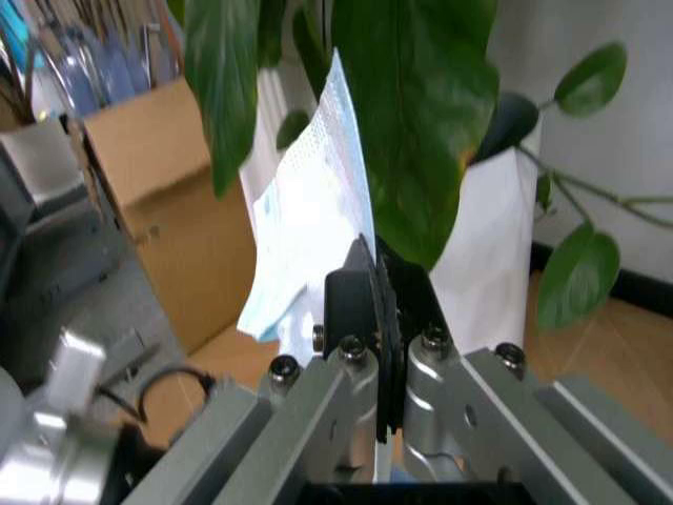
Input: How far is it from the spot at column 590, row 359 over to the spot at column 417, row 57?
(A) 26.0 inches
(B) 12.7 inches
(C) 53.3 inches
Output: A
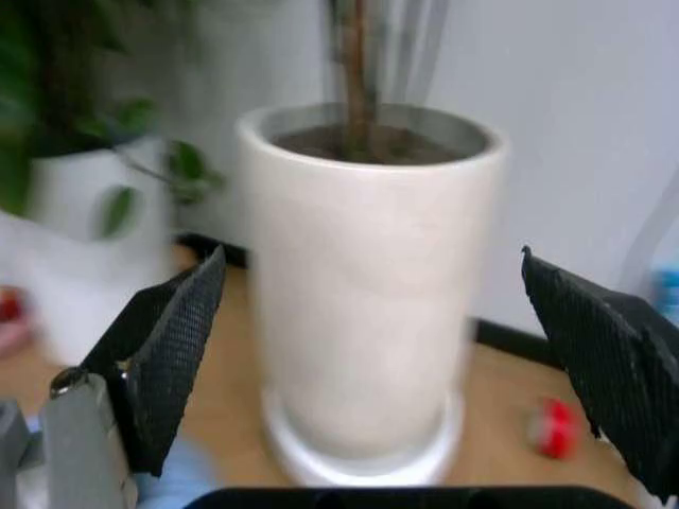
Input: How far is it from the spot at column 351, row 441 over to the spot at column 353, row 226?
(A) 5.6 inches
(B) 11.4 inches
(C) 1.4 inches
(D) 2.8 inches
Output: B
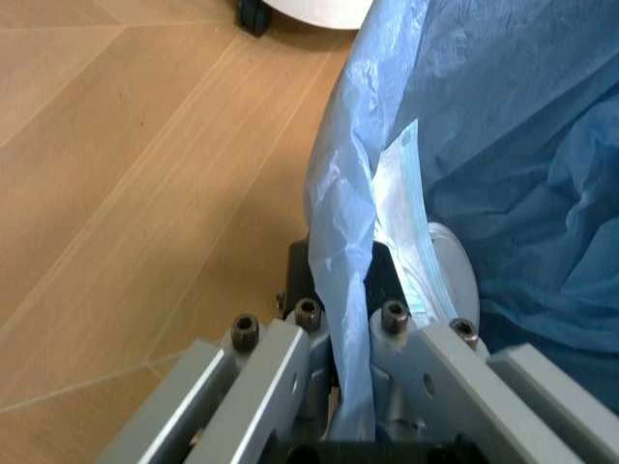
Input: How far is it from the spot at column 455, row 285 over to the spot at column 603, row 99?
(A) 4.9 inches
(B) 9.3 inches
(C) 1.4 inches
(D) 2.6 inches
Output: A
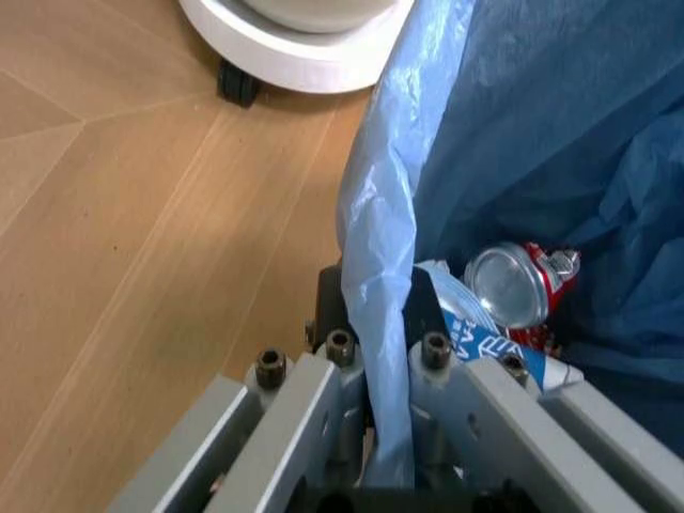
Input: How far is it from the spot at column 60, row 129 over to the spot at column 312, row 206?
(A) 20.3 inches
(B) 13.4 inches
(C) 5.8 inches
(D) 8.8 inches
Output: B
